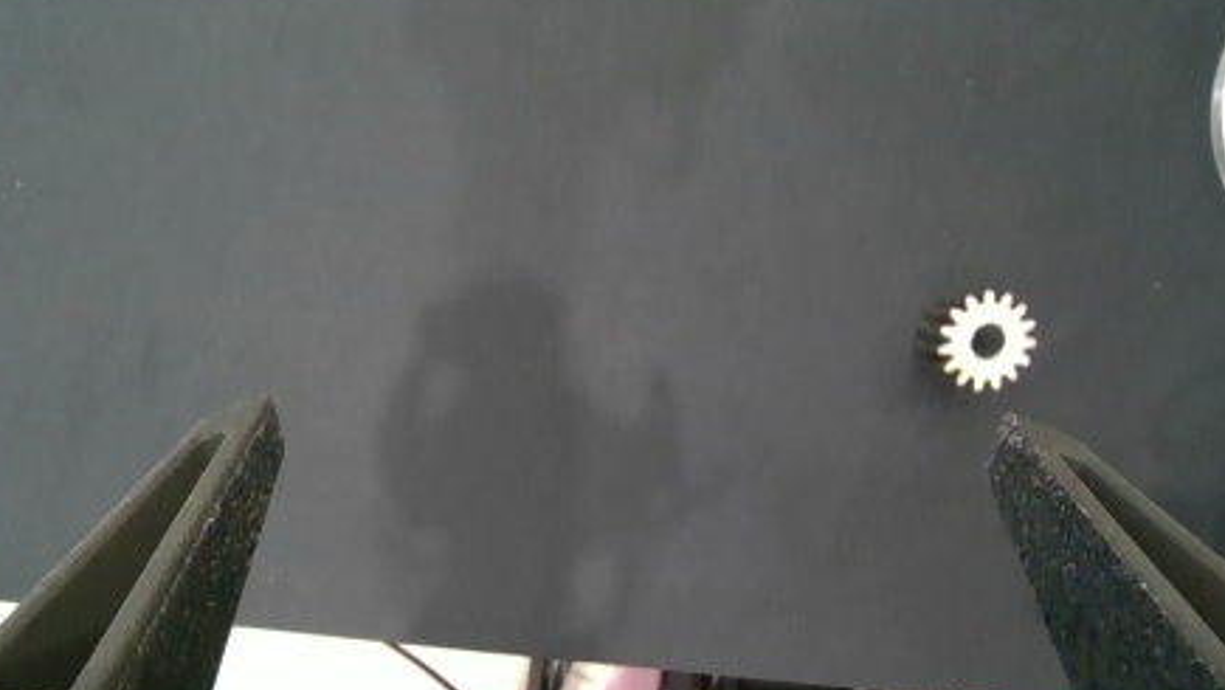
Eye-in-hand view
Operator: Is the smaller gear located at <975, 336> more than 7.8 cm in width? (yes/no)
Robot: No
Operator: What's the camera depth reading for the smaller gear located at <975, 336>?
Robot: ~39.4 cm
